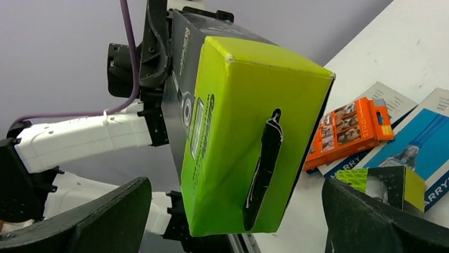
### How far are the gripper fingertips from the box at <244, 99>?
around 4 cm

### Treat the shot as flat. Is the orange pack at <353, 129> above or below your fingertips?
above

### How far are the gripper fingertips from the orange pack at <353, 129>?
around 40 cm

